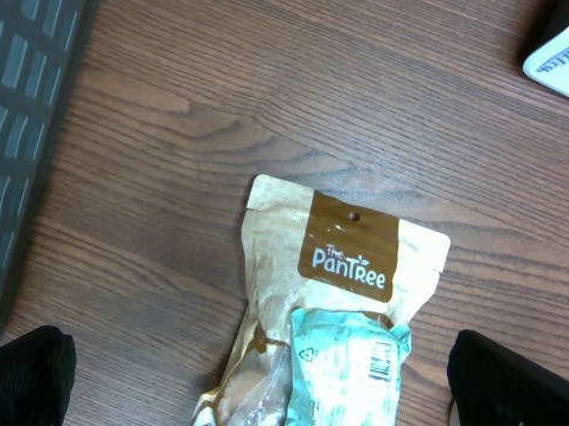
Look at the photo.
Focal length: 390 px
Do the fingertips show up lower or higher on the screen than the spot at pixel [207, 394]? Higher
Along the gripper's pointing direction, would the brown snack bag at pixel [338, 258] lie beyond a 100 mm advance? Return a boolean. True
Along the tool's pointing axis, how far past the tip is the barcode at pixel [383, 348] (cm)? 10.7 cm
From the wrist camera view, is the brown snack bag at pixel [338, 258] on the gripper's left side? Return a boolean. False
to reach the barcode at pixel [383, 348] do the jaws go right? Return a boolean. True
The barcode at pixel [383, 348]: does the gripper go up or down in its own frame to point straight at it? Down
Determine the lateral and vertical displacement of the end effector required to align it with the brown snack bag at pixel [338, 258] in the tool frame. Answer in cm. Right by 5.7 cm, down by 6.9 cm
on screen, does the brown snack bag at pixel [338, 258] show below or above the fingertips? Above
